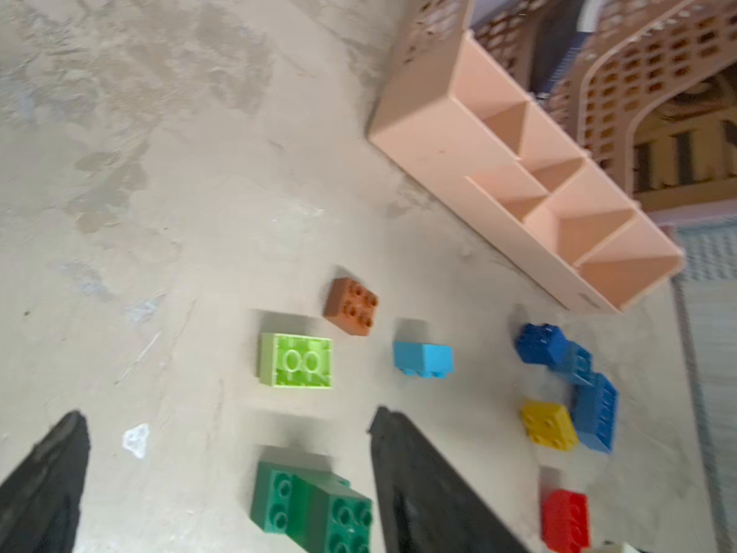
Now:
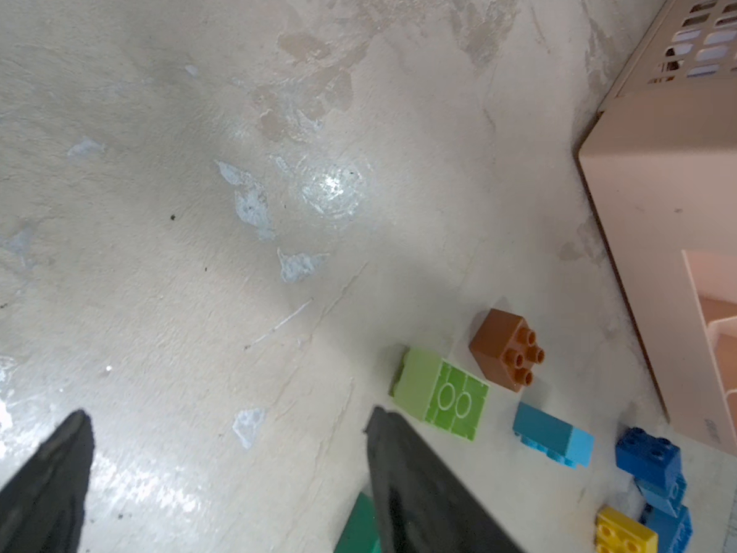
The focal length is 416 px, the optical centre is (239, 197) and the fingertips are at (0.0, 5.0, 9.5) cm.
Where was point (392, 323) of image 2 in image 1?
[241, 322]
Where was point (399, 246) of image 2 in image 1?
[227, 263]
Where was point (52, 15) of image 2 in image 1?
out of view
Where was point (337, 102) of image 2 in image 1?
[136, 186]
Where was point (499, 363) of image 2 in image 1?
[343, 318]
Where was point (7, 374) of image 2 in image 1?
out of view
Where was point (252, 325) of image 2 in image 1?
[116, 366]
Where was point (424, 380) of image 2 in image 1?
[269, 355]
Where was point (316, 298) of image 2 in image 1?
[166, 327]
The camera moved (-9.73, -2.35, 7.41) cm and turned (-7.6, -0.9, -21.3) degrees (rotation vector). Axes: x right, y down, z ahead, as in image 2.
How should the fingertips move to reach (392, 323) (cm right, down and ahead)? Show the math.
Same point in image 1: (241, 322)
Lens distortion: small
Without the rotation = (241, 322) rotated by (7.6, 0.9, 21.3) degrees = (213, 259)
Shift in x = 213 - 392 = -179 px
Pixels from centre = 213 - 239 = -26 px
Depth = (focal length * move right - pixels from centre * move ahead) / shift = (416 * (-9.73) - (-26) * 7.41) / (-179) = (-4047.68 - (-192.66)) / (-179) = -3855.02 / (-179) = 21.5 cm
Right of the camera ~ 8.0 cm
Down from the camera ~ 6.1 cm
Offset = (right, down, depth) - fingertips = (8.0, 6.1, 21.5) - (0.0, 5.0, 9.5) = (8.0, 1.1, 12.0) cm
Would closing now pinch that exact spot? no
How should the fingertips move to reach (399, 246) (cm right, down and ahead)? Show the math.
Same point in image 1: (227, 263)
Lens distortion: small
Without the rotation = (227, 263) rotated by (7.6, 0.9, 21.3) degrees = (221, 201)
Shift in x = 221 - 399 = -178 px
Pixels from centre = 221 - 239 = -18 px
Depth = (focal length * move right - pixels from centre * move ahead) / shift = (416 * (-9.73) - (-18) * 7.41) / (-178) = (-4047.68 - (-133.38)) / (-178) = -3914.3 / (-178) = 22.0 cm
Right of the camera ~ 8.5 cm
Down from the camera ~ 2.4 cm
Offset = (right, down, depth) - fingertips = (8.5, 2.4, 22.0) - (0.0, 5.0, 9.5) = (8.5, -2.6, 12.5) cm
Would closing now pinch that exact spot? no
